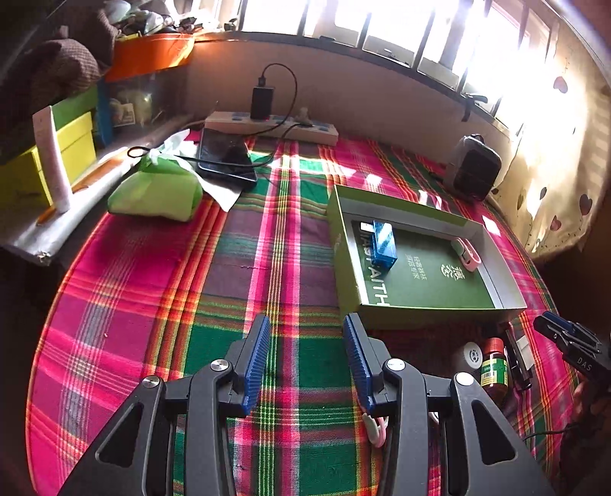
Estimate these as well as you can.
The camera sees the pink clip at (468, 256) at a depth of 9.8 inches.
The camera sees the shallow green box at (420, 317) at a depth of 6.3 inches.
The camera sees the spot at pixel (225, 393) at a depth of 2.7 inches.
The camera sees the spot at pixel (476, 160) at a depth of 13.6 inches.
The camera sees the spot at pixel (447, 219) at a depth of 10.6 inches.
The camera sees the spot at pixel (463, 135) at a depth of 18.5 inches.
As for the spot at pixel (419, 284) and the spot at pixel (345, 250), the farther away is the spot at pixel (419, 284).
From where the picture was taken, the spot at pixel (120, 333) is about 5.0 inches away.
